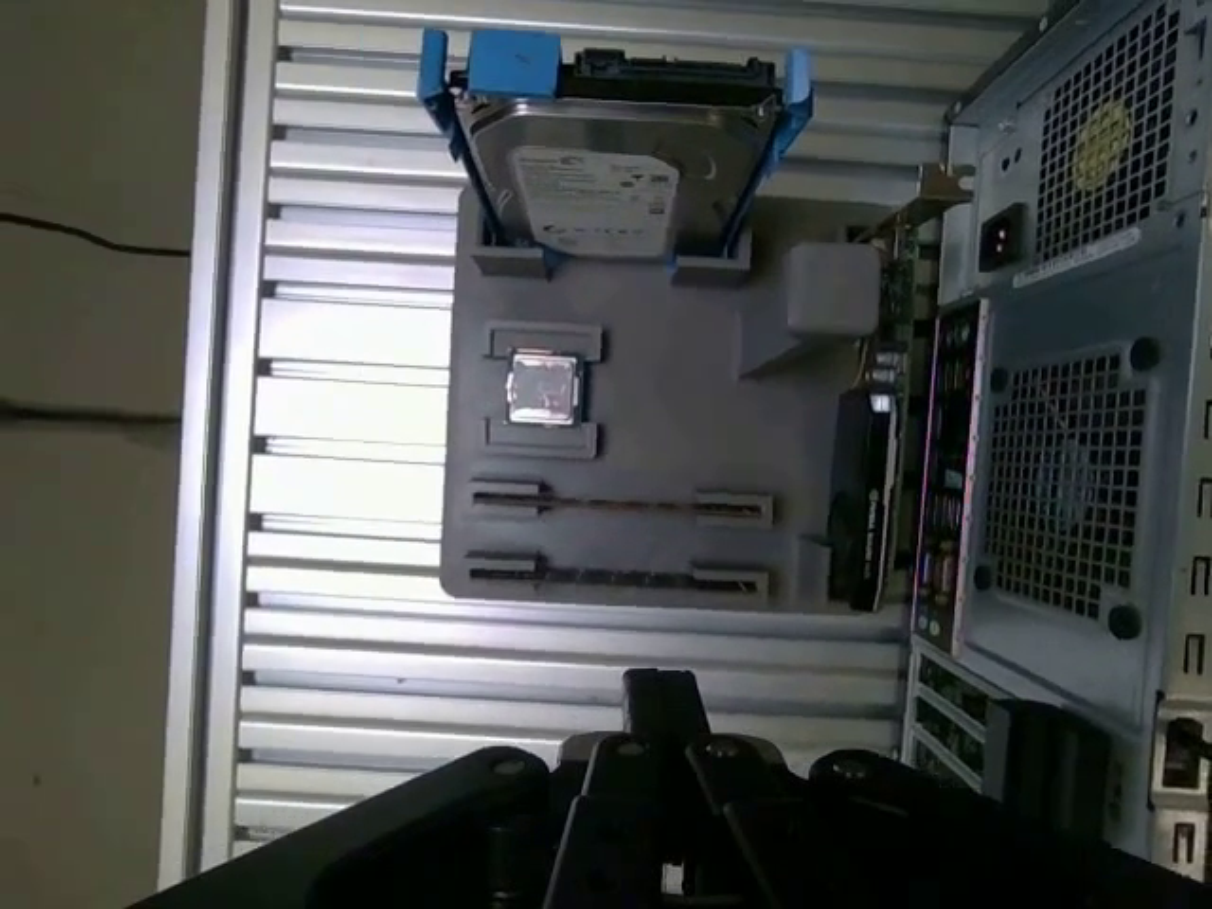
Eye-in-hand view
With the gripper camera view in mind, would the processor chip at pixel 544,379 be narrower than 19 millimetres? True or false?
False.
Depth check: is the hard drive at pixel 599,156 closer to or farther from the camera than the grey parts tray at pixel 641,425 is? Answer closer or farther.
Closer.
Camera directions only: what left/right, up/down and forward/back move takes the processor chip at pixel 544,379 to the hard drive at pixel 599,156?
27 millimetres to the right; 64 millimetres up; 105 millimetres back.
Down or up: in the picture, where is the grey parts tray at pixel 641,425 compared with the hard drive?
Down.
